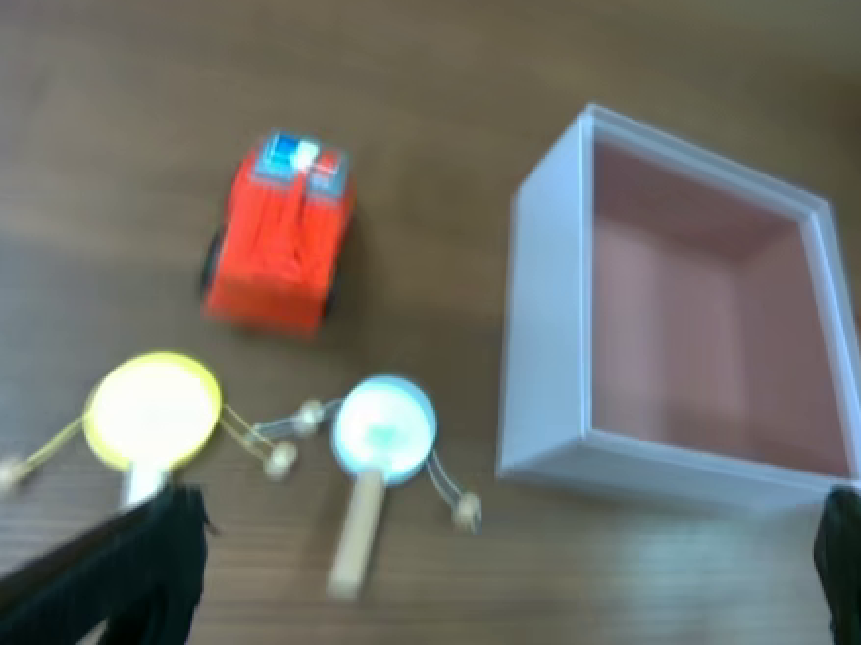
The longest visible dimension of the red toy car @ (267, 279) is 91 millimetres.
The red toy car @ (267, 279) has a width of 48 millimetres.
